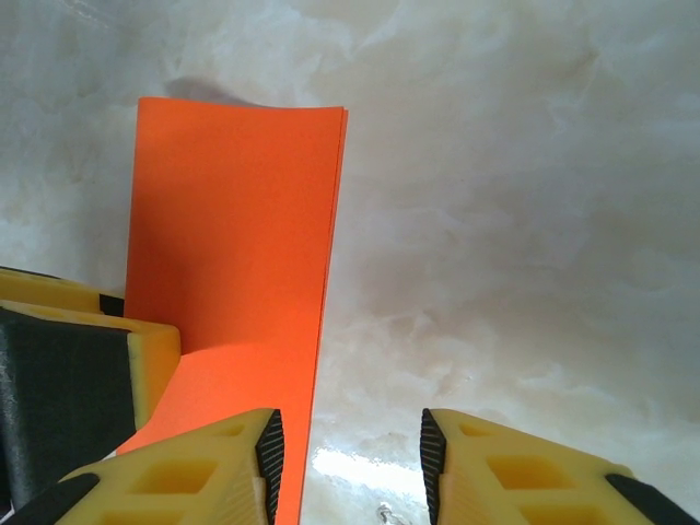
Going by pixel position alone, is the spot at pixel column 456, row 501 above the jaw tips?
No.
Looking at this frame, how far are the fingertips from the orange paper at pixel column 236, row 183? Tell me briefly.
The fingertips are 11.4 centimetres from the orange paper.
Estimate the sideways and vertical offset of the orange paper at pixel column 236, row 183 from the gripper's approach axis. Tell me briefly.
It's 4.5 centimetres to the left and 2.8 centimetres up.
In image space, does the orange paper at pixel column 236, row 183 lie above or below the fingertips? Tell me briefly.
In the shot, the orange paper at pixel column 236, row 183 is above the fingertips.
